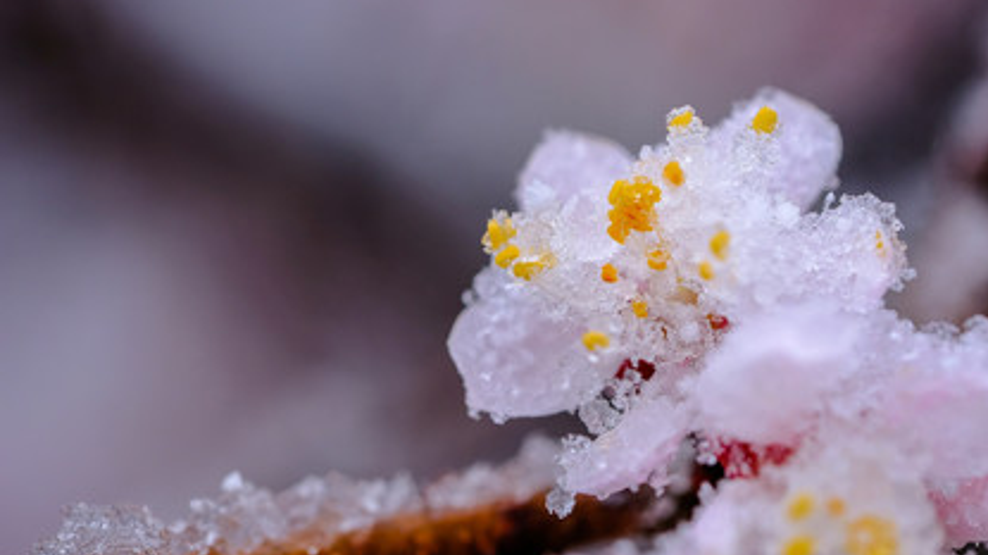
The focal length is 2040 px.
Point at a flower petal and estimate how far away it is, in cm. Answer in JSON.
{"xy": [522, 353], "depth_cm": 10.7}
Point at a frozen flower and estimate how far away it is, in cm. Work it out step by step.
Location: (658, 272)
Edges: (467, 396), (839, 153)
Apparent size = sqrt((839 - 467)^2 + (396 - 153)^2) = 444 px
True size: about 2.3 cm
Depth = focal length * true size / apparent size = 2040 * 2.3 / 444 = 10.6 cm
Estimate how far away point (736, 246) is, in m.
0.101
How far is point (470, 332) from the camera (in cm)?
10.7
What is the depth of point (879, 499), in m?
0.094
